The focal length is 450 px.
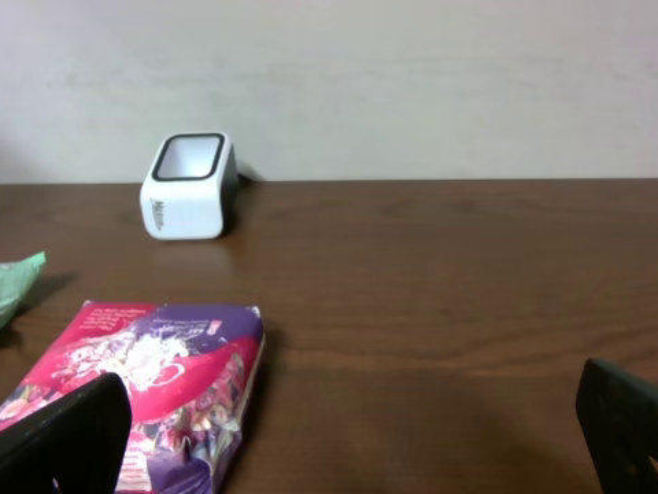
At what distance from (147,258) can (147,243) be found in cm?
3.2

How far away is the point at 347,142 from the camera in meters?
0.59

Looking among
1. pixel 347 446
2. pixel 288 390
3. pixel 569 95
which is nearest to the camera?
pixel 347 446

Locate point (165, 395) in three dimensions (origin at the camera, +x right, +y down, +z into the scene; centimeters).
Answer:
(-8.6, 7.8, 23.6)

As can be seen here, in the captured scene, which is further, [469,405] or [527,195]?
[527,195]

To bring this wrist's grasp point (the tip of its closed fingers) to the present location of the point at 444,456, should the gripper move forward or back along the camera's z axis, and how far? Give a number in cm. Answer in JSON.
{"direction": "forward", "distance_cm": 16.3}

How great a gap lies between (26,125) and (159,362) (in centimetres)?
55.7

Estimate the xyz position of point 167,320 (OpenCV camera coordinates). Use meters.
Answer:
(-0.104, 0.047, 0.290)

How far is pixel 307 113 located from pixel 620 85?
1.251ft

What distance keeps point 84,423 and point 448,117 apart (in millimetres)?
552

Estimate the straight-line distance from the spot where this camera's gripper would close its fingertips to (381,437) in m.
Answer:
0.20

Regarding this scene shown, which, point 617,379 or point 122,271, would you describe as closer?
point 617,379

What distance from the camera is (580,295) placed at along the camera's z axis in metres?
0.37

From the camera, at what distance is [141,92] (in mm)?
590

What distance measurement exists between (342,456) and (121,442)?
195 mm

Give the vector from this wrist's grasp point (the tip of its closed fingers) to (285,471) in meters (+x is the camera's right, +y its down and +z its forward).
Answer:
(-0.028, 0.095, 0.163)

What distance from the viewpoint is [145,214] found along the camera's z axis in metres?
0.48

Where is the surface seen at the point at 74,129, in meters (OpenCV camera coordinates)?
(-0.355, -0.164, 0.629)

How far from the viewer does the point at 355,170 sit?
61.1cm

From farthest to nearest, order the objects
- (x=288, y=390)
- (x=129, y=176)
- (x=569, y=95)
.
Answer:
(x=129, y=176)
(x=569, y=95)
(x=288, y=390)

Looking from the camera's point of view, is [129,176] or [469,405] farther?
[129,176]

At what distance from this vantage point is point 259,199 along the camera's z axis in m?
0.58

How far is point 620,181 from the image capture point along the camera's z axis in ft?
1.84

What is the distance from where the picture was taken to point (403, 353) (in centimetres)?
33.1

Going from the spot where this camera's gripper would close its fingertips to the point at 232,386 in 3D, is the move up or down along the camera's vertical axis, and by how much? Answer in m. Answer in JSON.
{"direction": "down", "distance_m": 0.045}

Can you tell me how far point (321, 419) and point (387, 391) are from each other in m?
0.05

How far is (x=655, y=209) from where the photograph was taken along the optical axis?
0.49 m
